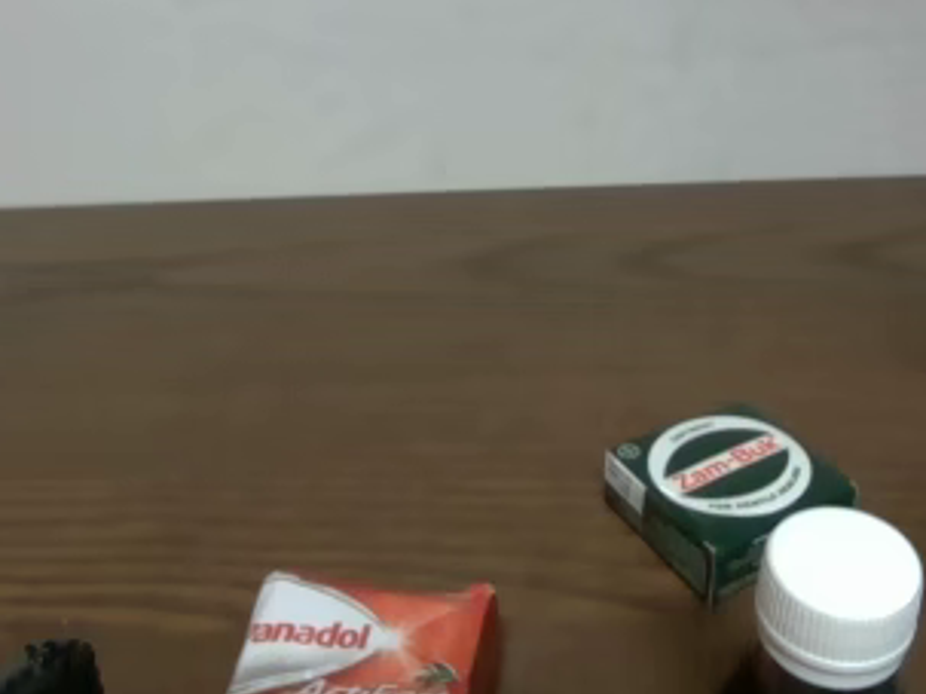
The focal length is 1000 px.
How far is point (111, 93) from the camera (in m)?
0.608
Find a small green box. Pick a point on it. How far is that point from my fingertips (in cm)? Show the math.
Where the fingertips would meet: at (542, 686), depth ~ 9.5 cm
Small green box: at (710, 481), depth ~ 34.1 cm
Forward = object depth - fingertip depth = 34.1 - 9.5 = 24.6 cm
Right of the fingertips ~ 5.5 cm
Down from the fingertips ~ 1.6 cm
Distance = sqrt(forward**2 + right**2 + down**2) = sqrt(24.6**2 + 5.5**2 + 1.6**2) = 25.3 cm
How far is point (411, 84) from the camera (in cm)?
59.9
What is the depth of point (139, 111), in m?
0.613
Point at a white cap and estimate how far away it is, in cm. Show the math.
Location: (838, 591)
Edges: (820, 687), (856, 510)
Size in the image = sqrt((856 - 820)**2 + (687 - 510)**2) = 181 px
Real size ~ 3.5 cm
Distance from the camera = focal length * real size / size in the image = 1000 * 3.5 / 181 = 19.3 cm
